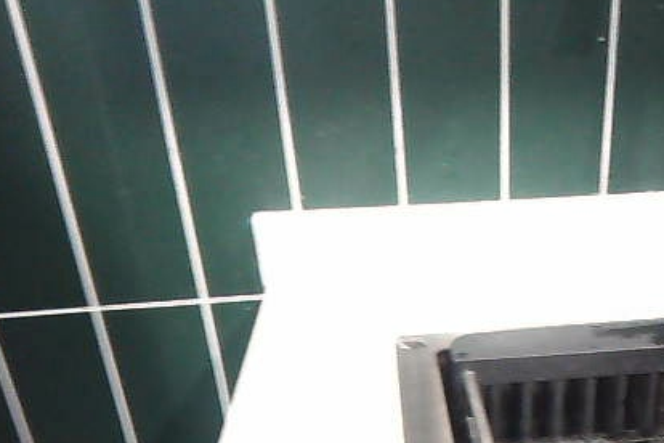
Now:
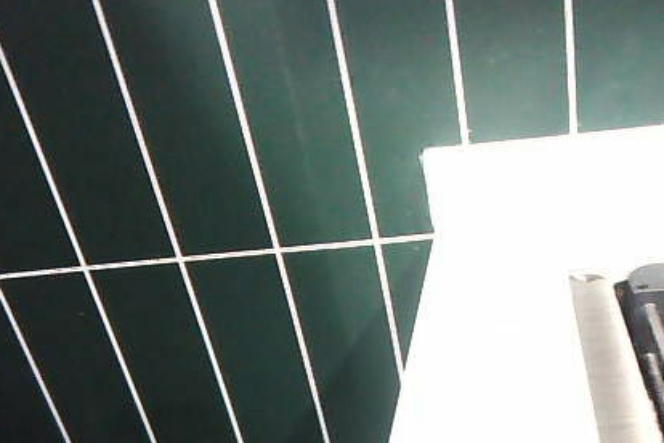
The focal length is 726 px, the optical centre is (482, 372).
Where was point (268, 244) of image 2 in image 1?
[86, 302]
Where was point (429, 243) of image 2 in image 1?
[258, 303]
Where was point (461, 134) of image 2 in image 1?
[292, 200]
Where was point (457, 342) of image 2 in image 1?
[280, 410]
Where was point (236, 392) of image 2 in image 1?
out of view
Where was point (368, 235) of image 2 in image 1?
[195, 294]
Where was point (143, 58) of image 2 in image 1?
out of view
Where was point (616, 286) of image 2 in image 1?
[439, 354]
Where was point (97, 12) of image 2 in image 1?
out of view
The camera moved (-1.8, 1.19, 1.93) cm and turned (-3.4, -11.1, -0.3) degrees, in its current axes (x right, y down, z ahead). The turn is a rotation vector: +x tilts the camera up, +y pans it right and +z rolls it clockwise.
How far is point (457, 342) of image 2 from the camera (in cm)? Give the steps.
Same point in image 1: (280, 410)
Lens distortion: small
With the camera's turn undone = (280, 410) rotated by (3.4, 11.1, 0.3) degrees = (426, 366)
Parallax in x = 426 - 457 = -31 px
Pixels from centre = 426 - 482 = -56 px
Depth = (focal length * move right - pixels from centre * move ahead) / parallax = (726 * (-1.8) - (-56) * 1.93) / (-31) = (-1306.8 - (-108.08)) / (-31) = -1198.72 / (-31) = 38.7 cm
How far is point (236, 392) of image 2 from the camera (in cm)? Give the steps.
Same point in image 1: out of view, so can't triangulate
Depth: about 63.0 cm
